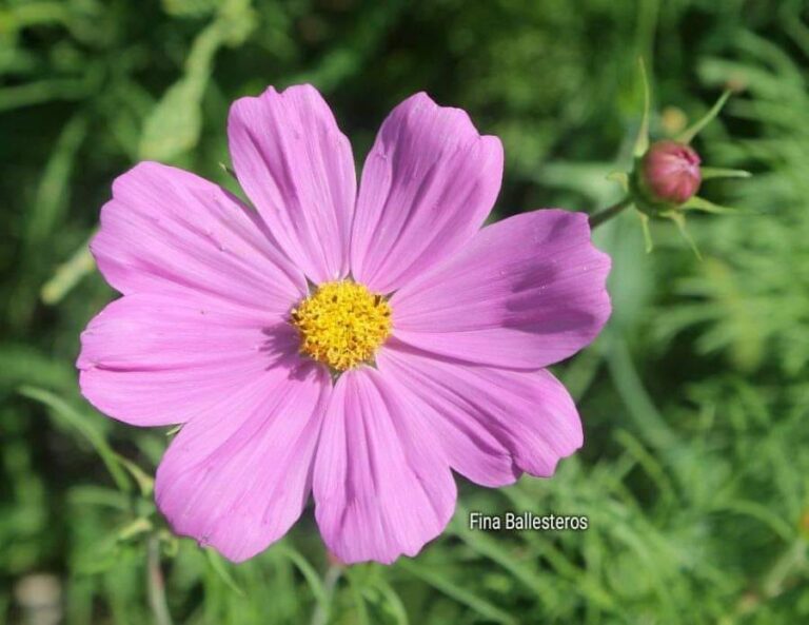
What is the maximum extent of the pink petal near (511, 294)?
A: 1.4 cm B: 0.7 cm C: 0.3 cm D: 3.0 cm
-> D
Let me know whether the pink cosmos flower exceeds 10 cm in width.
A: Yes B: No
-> B
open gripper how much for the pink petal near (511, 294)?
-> 2.0 cm.
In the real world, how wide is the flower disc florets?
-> 1.3 cm.
